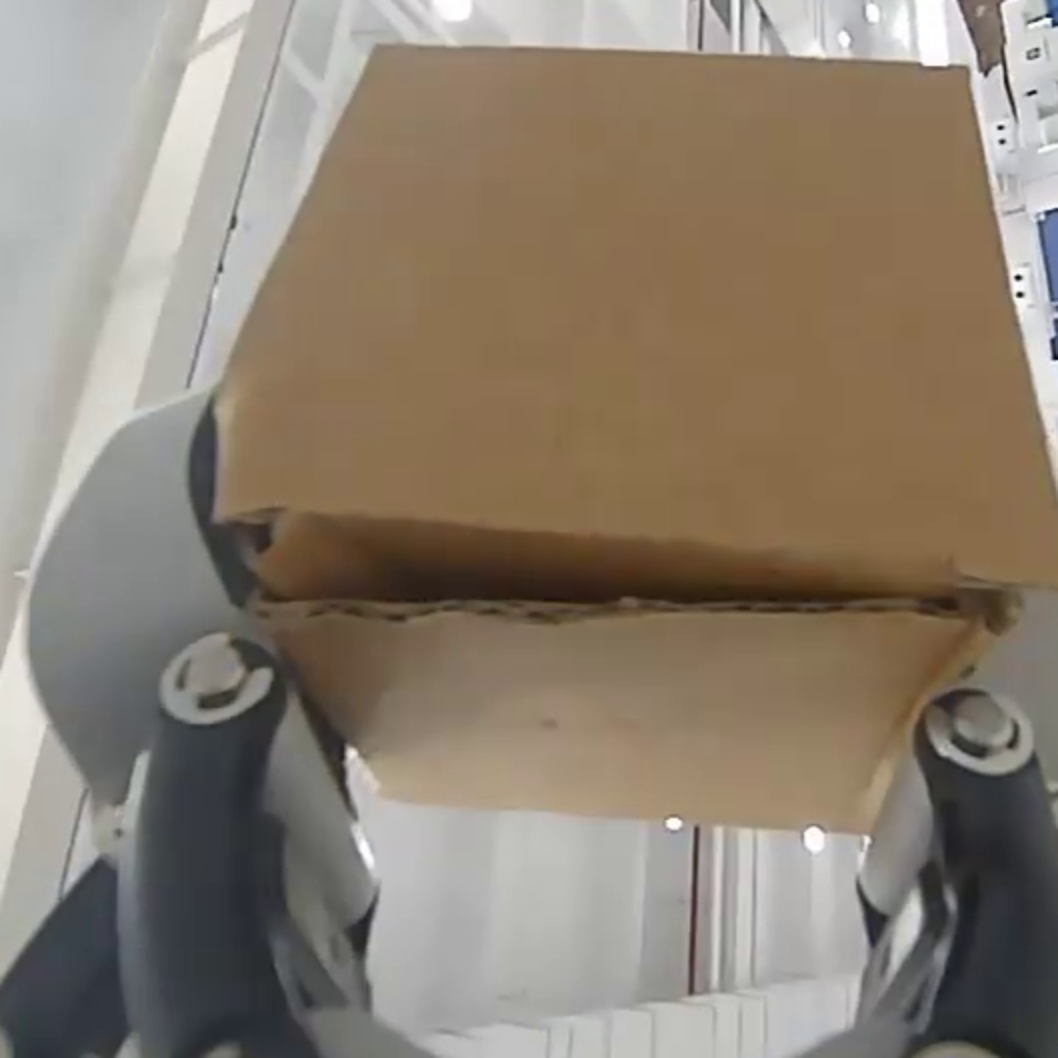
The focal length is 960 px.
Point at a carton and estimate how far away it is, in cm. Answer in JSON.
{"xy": [639, 371], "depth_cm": 9.2}
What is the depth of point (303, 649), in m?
0.093
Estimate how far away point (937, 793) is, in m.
0.087
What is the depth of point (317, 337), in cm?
9.5
